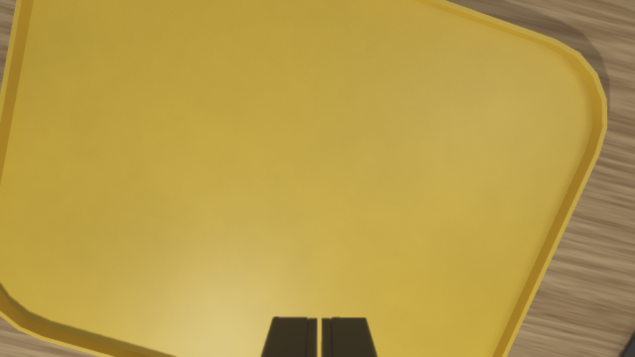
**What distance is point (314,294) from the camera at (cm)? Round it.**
About 24 cm.

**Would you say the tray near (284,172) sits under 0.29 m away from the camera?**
Yes.

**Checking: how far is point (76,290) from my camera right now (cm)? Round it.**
About 24 cm.

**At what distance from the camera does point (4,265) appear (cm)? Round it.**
About 23 cm.

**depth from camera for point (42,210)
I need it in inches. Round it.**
About 9 in.

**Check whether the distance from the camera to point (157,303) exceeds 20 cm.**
Yes.

